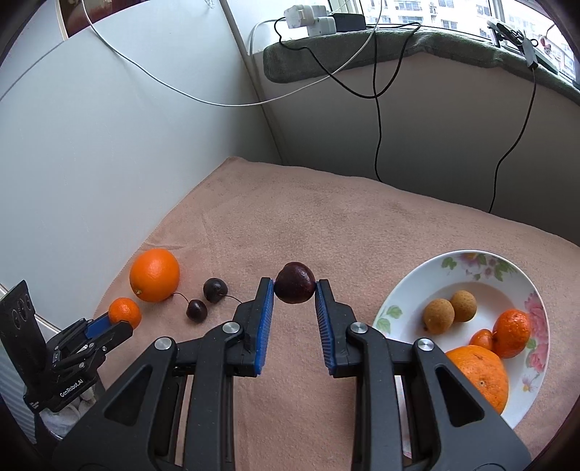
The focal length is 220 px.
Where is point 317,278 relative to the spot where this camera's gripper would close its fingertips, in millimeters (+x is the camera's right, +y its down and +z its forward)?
(24, 12, 86)

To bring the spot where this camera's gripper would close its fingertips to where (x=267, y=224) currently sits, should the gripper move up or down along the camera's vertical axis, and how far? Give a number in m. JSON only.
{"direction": "up", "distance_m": 0.043}

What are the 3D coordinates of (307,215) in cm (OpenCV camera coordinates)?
(1.9, -1.7, 27.1)

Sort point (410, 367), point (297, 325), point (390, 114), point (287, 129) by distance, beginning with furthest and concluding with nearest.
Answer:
point (287, 129), point (390, 114), point (297, 325), point (410, 367)

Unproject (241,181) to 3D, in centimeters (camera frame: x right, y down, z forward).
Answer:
(-8.4, -8.0, 36.3)

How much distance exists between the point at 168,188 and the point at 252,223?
0.591ft

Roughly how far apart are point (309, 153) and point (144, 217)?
364mm

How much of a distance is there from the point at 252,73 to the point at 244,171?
0.23 m

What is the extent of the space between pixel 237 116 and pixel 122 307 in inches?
15.93

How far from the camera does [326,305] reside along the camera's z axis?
95 mm

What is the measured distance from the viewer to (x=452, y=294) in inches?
5.84

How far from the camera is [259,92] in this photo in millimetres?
424

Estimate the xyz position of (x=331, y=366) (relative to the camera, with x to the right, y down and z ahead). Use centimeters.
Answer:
(1.4, 4.6, 6.5)

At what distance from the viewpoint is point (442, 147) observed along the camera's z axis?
285 mm

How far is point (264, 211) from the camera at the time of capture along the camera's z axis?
11.70 inches

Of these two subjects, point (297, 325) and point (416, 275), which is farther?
point (297, 325)

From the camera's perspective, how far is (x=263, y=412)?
0.14 metres

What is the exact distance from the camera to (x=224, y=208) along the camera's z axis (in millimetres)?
329

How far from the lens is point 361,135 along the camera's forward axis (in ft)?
1.21

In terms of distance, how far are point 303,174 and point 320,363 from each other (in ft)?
0.83

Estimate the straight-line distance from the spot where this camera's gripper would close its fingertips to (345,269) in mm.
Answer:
98

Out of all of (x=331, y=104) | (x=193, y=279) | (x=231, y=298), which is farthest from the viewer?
(x=331, y=104)

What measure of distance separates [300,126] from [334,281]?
35.5cm

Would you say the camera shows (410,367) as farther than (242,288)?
No

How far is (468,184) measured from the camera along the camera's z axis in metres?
0.30

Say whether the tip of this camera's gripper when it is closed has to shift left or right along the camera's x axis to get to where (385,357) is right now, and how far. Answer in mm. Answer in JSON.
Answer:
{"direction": "right", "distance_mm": 30}
